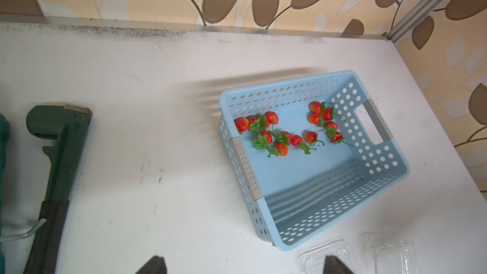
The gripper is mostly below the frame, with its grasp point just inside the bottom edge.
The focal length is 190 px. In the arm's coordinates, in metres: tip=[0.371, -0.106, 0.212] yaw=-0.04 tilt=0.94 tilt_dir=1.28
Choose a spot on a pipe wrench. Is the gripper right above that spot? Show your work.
Pipe wrench: at (53, 194)
Where the gripper would land: (198, 254)
Gap right in the picture ≈ -0.177 m
Gap up in the picture ≈ 0.062 m
Picture right, in the arm's axes = (cos(yaw), sin(yaw)) = (cos(-0.04), sin(-0.04)) = (0.999, -0.040)
Picture up, in the arm's axes = (-sin(yaw), cos(yaw)) = (0.040, 0.999)
Move = gap right × picture right + gap up × picture up = -0.177 × (0.999, -0.040) + 0.062 × (0.040, 0.999) = (-0.174, 0.069) m
Target = tip + move = (0.371, -0.106) + (-0.174, 0.069) = (0.197, -0.037) m
Length of the move = √((-0.174)² + 0.069²) = 0.187 m
Lined up (within 0.02 m)? 0.187 ≥ 0.02, so no
